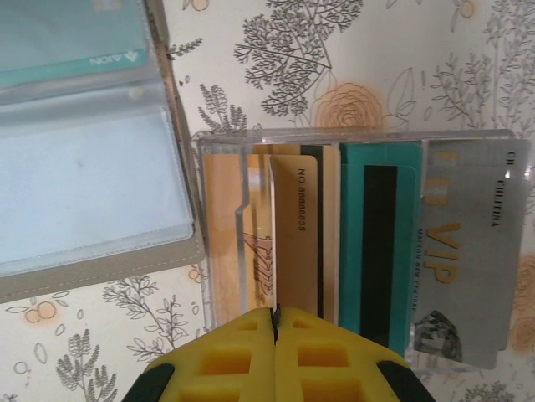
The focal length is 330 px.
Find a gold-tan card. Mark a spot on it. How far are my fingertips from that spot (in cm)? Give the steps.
Where the fingertips would meet: at (274, 325), depth ≈ 9.3 cm
Gold-tan card: at (294, 172), depth ≈ 12.4 cm
Forward = object depth − fingertip depth = 12.4 − 9.3 = 3.1 cm
Right of the fingertips ≈ 0.8 cm
Down from the fingertips ≈ -4.6 cm
Total distance = √(forward² + right² + down²) = √(3.1² + 0.8² + (-4.6)²) = 5.6 cm
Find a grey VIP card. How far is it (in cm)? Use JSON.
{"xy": [476, 188], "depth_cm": 12.2}
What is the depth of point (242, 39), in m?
0.15
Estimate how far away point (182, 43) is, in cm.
14.5
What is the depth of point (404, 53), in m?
0.17
